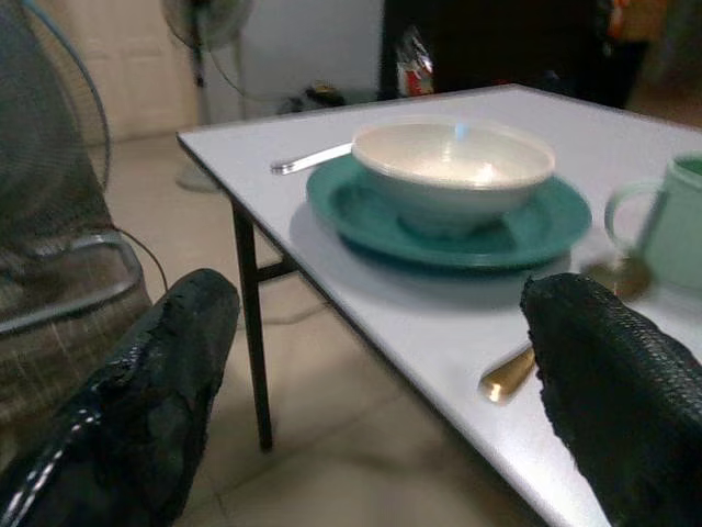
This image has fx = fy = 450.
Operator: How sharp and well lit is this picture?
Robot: It's a soft, grainy image with fairly dim indoor lighting.
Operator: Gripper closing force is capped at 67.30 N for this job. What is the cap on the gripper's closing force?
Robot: 67.30 N
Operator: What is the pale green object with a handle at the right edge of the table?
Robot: It's a mug.
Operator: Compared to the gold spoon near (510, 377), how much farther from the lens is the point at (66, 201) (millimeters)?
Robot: 491 millimetres more distance.
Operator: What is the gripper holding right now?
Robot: Nothing, it's empty.
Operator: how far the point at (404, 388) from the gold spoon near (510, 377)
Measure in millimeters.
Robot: It comes to 59 millimetres.
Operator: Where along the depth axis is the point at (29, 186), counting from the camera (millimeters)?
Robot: Looks like 669 millimetres.
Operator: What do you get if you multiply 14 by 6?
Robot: Multiplying 14 by 6 gives 84.
